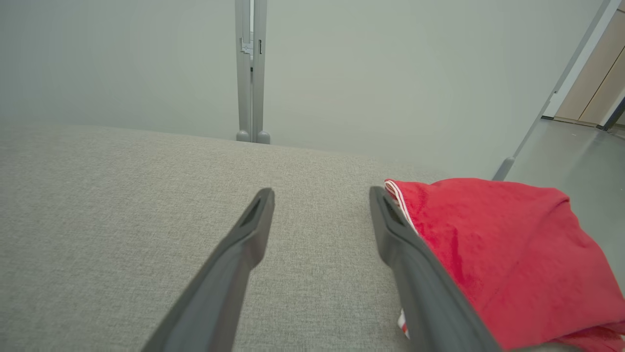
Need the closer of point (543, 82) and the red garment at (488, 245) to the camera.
red garment at (488, 245)
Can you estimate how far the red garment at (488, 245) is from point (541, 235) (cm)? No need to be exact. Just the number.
7
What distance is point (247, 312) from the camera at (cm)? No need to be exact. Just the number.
18
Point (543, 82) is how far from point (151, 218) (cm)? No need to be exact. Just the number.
93
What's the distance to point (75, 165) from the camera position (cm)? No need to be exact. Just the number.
30
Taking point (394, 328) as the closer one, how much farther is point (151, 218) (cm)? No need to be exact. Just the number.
5
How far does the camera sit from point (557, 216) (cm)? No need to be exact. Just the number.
24
